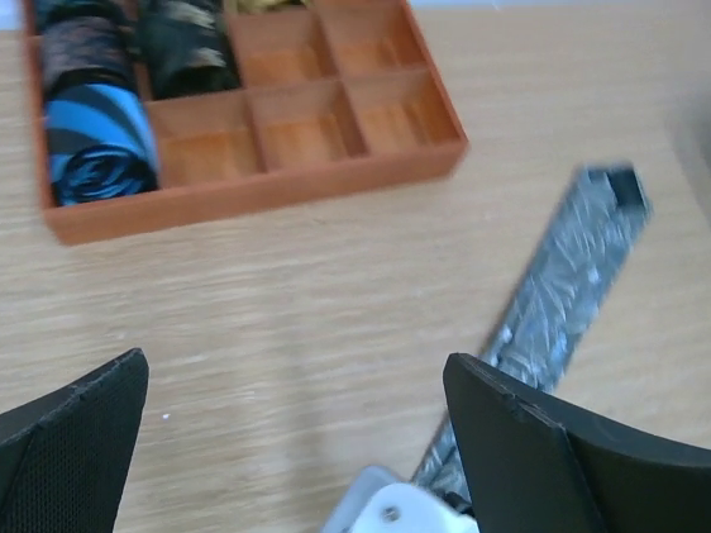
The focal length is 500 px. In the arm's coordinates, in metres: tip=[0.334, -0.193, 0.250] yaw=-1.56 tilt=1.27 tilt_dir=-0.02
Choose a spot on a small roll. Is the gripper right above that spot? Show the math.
Small roll: at (84, 50)
Spot straight below the gripper: (267, 452)
Gap right in the picture ≈ -0.155 m
Gap up in the picture ≈ 0.291 m
Picture right, in the arm's axes = (cos(yaw), sin(yaw)) = (cos(-1.56), sin(-1.56)) = (0.011, -1.000)
Picture up, in the arm's axes = (-sin(yaw), cos(yaw)) = (1.000, 0.011)
Move = gap right · picture right + gap up · picture up = -0.155 · (0.011, -1.000) + 0.291 · (1.000, 0.011) = (0.289, 0.158) m
Target = tip + move = (0.334, -0.193) + (0.289, 0.158) = (0.623, -0.035) m
Distance to move = √(0.289² + 0.158²) = 0.329 m
Lined up (within 0.02 m)? 0.329 ≥ 0.02, so no
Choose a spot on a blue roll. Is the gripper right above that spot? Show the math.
Blue roll: at (103, 157)
Spot straight below the gripper: (267, 452)
Gap right in the picture ≈ -0.126 m
Gap up in the picture ≈ 0.192 m
Picture right, in the arm's axes = (cos(yaw), sin(yaw)) = (cos(-1.56), sin(-1.56)) = (0.011, -1.000)
Picture up, in the arm's axes = (-sin(yaw), cos(yaw)) = (1.000, 0.011)
Move = gap right · picture right + gap up · picture up = -0.126 · (0.011, -1.000) + 0.192 · (1.000, 0.011) = (0.191, 0.128) m
Target = tip + move = (0.334, -0.193) + (0.191, 0.128) = (0.525, -0.065) m
Distance to move = √(0.191² + 0.128²) = 0.230 m
Lined up (within 0.02 m)? 0.230 ≥ 0.02, so no
